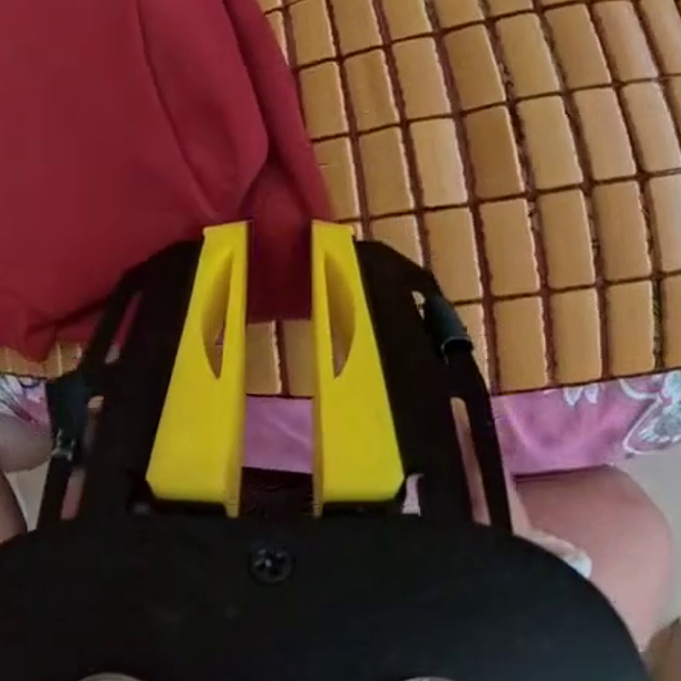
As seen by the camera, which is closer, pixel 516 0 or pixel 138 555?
pixel 138 555

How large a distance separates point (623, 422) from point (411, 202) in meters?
0.140

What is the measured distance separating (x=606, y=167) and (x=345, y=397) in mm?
147

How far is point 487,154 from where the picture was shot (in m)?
0.160

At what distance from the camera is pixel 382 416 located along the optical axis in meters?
0.076

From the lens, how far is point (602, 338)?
0.528 ft

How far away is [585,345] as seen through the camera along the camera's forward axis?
6.45 inches

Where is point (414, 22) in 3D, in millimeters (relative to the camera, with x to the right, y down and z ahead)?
(38, -137, 154)

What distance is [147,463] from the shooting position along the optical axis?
0.212 ft

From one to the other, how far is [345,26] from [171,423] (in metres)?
0.187

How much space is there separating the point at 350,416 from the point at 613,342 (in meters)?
0.138

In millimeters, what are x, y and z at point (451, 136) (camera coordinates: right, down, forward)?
(49, -82, 162)

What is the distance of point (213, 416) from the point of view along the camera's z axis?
7.2 centimetres

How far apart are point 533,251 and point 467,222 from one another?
2.9 cm

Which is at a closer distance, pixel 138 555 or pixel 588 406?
pixel 138 555

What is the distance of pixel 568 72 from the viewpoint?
0.141 metres

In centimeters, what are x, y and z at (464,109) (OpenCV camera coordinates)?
(5.5, -9.3, 15.8)

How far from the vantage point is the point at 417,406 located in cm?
7.8

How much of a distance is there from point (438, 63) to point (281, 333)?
0.463ft

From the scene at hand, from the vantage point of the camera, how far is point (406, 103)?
164 mm

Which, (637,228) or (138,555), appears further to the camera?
(637,228)
